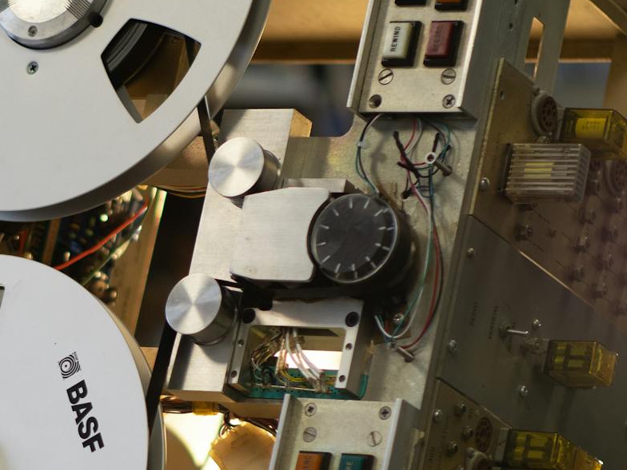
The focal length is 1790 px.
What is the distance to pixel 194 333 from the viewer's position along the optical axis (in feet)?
4.10

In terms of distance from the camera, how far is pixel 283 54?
1.80m

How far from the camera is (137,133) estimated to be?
1326 millimetres

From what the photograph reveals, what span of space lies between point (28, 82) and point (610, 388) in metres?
0.52

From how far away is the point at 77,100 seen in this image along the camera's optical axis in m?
1.36

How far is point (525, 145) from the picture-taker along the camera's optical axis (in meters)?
1.28

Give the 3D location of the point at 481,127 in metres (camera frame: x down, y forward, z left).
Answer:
(-0.07, 1.25, -0.12)

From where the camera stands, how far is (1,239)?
156cm

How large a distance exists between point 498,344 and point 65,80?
387mm

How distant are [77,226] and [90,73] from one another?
23cm

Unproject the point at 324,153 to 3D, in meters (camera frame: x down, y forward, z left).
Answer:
(-0.06, 1.30, -0.01)

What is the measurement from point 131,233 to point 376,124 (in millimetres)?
357

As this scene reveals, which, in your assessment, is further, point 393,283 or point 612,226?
point 612,226

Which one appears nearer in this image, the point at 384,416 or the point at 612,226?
the point at 384,416

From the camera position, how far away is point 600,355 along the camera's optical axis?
52.5 inches

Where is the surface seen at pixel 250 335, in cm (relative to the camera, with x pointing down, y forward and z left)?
(7, 127, 4)

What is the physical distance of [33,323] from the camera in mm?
1344

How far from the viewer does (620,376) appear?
147 centimetres

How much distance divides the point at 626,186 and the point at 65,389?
462 millimetres

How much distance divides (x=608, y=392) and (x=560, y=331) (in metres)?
0.12
